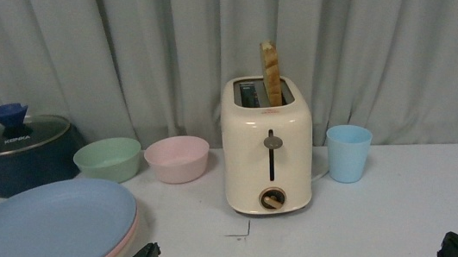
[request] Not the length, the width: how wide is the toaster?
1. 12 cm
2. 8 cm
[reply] 1. 12 cm
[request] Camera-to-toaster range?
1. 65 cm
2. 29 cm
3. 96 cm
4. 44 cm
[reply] 4. 44 cm
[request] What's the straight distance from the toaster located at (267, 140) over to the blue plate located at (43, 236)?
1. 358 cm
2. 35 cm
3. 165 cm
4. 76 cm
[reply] 2. 35 cm
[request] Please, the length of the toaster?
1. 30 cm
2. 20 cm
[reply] 2. 20 cm
